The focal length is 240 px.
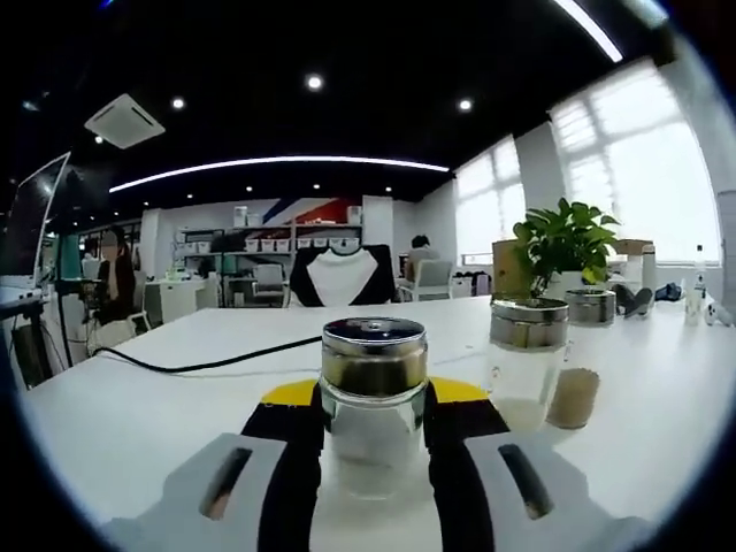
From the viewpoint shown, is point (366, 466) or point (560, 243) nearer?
point (366, 466)

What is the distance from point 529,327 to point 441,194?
4860mm

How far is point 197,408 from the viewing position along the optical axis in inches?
6.91

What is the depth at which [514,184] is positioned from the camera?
8.513ft

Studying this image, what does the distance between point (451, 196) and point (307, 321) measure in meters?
4.188

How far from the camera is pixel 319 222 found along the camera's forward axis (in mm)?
4811

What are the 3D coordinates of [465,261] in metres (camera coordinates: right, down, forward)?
(1.513, -0.204, 3.873)

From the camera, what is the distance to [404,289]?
2.631 meters

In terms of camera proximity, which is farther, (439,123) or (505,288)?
(439,123)

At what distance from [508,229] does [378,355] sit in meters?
3.302

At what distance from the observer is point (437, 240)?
15.680ft

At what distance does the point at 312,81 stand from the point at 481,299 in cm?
223.9

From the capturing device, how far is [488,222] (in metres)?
3.232

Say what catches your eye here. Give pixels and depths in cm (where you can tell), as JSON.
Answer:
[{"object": "upright seasoning bottle", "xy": [373, 403], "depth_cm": 8.0}, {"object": "counter", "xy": [150, 403]}]

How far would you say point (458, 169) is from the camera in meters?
3.852

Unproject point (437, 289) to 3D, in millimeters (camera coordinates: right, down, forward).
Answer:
(661, 165, 2506)

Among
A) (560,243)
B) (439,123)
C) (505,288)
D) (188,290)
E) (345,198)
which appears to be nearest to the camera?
(560,243)

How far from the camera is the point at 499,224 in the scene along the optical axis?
9.775 feet
